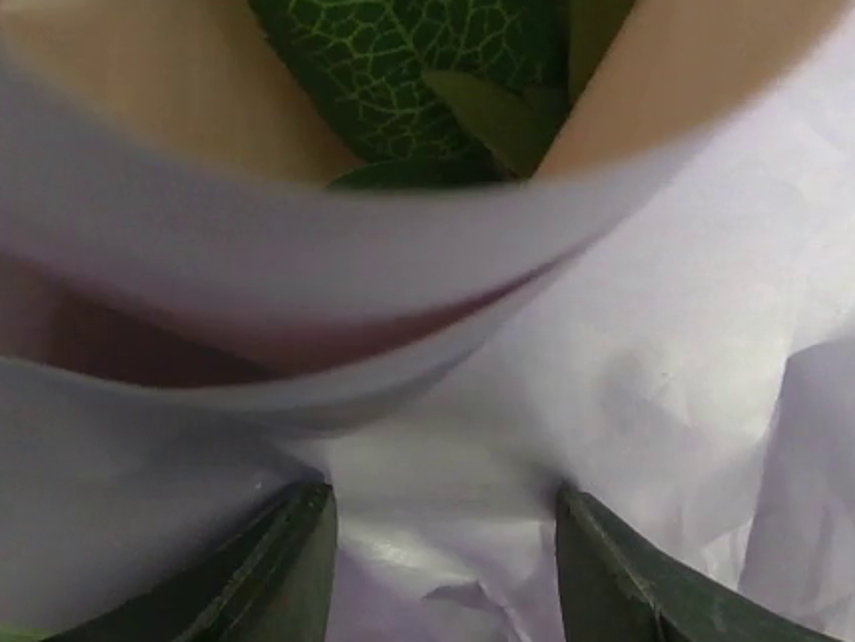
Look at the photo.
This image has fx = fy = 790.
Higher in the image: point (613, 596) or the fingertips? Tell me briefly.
In the image, the fingertips appear higher than point (613, 596).
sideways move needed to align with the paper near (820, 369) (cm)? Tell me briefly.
7.6cm to the right.
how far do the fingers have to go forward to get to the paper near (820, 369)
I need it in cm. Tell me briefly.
Close to 2.4cm.
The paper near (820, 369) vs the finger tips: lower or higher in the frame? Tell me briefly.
The paper near (820, 369) is higher in the frame.
